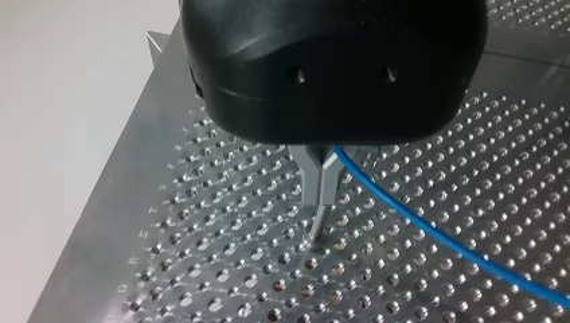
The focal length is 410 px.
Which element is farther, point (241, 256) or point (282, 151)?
point (282, 151)

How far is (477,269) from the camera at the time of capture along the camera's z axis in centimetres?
30.6

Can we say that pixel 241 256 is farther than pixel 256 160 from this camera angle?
No

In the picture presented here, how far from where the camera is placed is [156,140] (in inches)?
13.51

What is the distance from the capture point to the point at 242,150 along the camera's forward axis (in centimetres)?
34.7

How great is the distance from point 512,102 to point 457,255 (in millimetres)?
191

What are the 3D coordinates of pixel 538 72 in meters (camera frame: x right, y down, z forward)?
(0.268, -0.110, 0.440)

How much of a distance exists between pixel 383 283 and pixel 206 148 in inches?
6.98

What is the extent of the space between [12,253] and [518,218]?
1.305 ft

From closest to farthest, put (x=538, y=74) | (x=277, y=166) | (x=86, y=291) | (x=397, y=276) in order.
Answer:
(x=86, y=291) → (x=397, y=276) → (x=277, y=166) → (x=538, y=74)

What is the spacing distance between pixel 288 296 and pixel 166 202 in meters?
0.12

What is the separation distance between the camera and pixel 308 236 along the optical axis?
1.002 feet

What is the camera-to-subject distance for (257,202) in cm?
32.0

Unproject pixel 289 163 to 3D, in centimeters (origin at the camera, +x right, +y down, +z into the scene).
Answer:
(0.0, -0.9, 34.3)

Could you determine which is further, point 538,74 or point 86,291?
point 538,74

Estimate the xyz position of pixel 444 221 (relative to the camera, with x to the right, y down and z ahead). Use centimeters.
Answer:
(12.3, 3.8, 32.7)

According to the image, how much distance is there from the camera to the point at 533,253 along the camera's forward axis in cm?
31.9

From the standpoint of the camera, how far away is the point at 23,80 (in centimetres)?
40.6

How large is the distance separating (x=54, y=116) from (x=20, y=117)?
30mm

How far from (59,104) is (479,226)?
0.39 meters

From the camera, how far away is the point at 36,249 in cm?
31.0

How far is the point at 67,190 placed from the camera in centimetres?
33.7

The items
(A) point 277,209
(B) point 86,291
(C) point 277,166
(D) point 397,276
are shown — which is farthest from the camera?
(C) point 277,166
